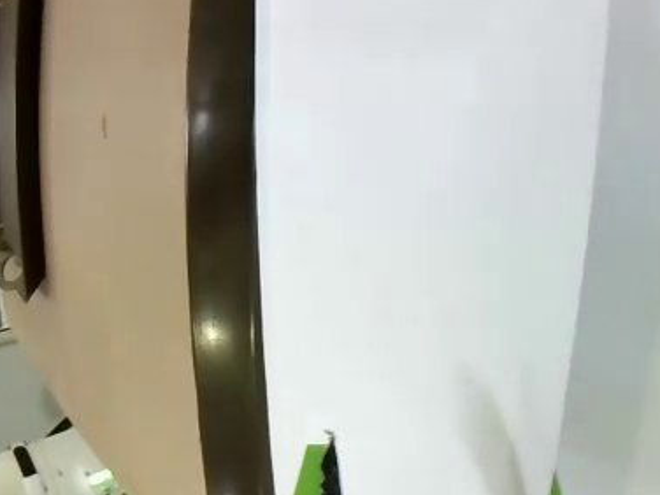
Checking: how far is pixel [427, 485] from my camera right now (cm)? Round it. Don't use digits.
Answer:
twenty-two centimetres
I want to know how far pixel [320, 7] is from pixel [527, 90]. [cm] Round it. Don't use digits.
Answer:
ten centimetres
How far away from the viewer does pixel [320, 7] sit (cm)? Round it. Don't use digits.
Answer:
twenty-four centimetres
Give me the depth of pixel [109, 151]. [cm] Round it. Don't use digits.
Answer:
forty-six centimetres
As seen in the photo, which lies farther from the camera: pixel [527, 90] or pixel [265, 64]?
Answer:
pixel [265, 64]
